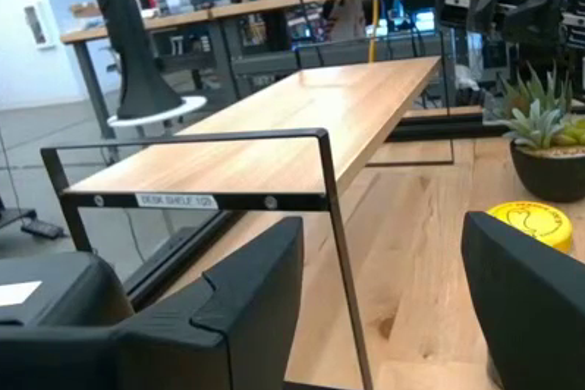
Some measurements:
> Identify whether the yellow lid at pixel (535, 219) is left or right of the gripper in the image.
Looks like right.
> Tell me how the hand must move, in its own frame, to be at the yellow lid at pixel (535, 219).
Move 9.5 cm right, 6.9 cm down and 13.9 cm forward.
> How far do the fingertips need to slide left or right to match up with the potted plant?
I'd say 20.6 cm right.
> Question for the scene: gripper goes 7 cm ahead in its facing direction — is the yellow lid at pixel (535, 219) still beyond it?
Yes
